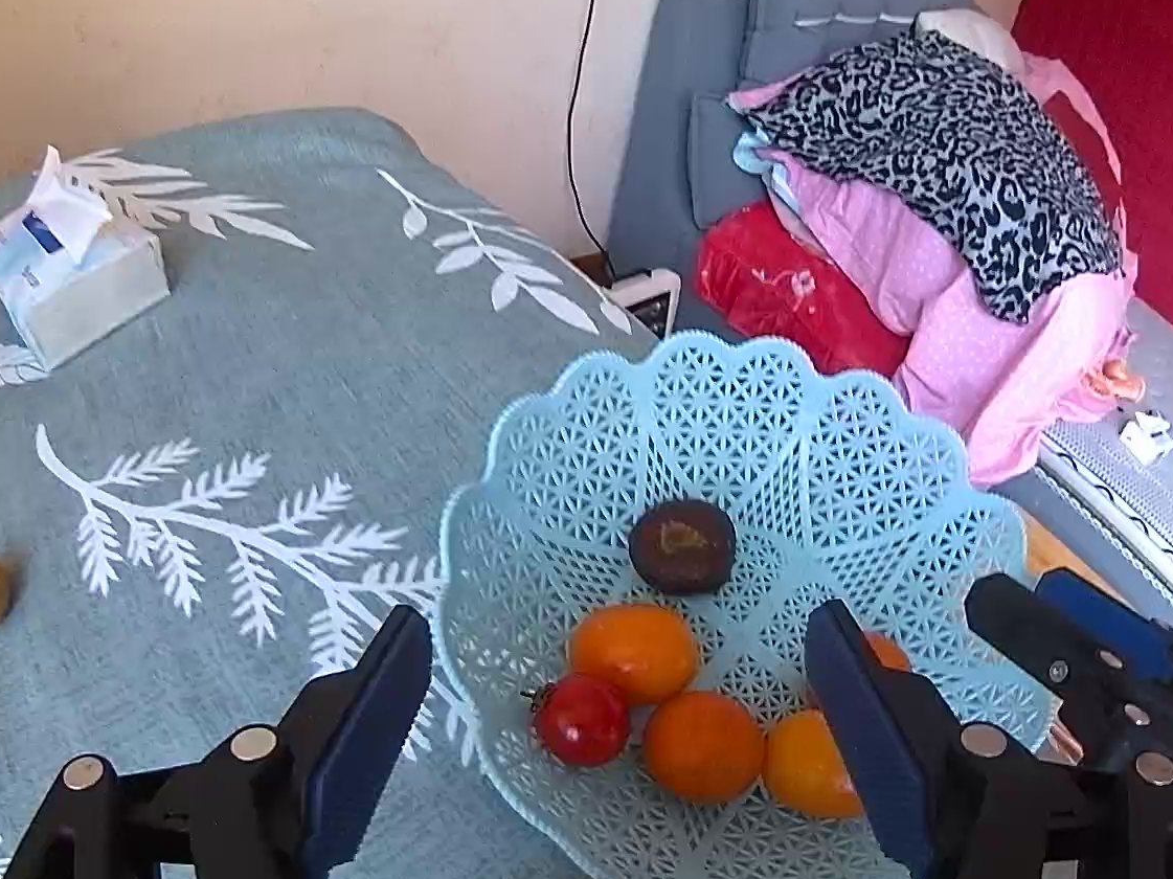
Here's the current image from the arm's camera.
Which of the dark passion fruit at (x=683, y=546) or the light blue lattice basket at (x=762, y=423) is the shorter distance from the camera?

the dark passion fruit

Where along the depth axis is the teal leaf-print tablecloth at (x=228, y=381), counting from the camera? I need it in millimetres. Roughly is fine.

268 mm

I need the width of the dark passion fruit at (x=683, y=546). I need it in millimetres. Roughly is fine.

39 mm

